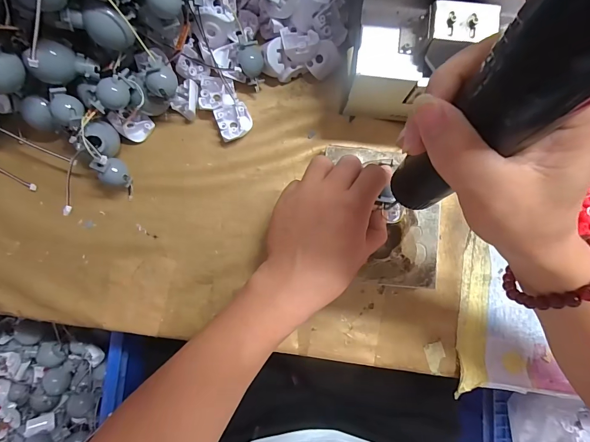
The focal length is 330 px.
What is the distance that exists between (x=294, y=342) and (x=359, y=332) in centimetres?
6.0

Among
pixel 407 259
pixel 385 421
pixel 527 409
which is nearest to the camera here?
pixel 407 259

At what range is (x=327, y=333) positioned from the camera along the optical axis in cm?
30.2

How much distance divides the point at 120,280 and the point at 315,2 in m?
0.31

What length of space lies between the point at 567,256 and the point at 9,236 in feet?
1.41

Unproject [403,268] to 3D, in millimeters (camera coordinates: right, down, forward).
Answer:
(92, 40, 282)

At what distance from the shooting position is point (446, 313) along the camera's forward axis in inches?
11.95

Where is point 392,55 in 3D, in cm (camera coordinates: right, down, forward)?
(7.2, -12.2, 24.7)

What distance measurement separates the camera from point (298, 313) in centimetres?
22.1

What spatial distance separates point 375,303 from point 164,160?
240mm

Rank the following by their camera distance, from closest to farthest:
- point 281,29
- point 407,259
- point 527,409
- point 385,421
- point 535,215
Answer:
point 535,215
point 407,259
point 281,29
point 385,421
point 527,409

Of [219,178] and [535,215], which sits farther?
[219,178]

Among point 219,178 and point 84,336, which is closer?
point 219,178

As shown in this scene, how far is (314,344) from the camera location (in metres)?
0.30

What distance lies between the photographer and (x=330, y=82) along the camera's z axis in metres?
0.32

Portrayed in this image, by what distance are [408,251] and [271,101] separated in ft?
0.63

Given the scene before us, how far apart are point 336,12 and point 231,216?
20.8 cm

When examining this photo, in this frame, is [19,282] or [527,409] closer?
[19,282]

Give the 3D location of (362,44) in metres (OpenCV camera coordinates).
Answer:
(0.050, -0.131, 0.248)

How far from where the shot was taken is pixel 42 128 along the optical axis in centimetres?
30.9

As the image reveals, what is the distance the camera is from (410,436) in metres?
0.36

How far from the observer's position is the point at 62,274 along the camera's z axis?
1.018 feet

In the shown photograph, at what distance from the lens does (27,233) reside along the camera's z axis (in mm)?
319
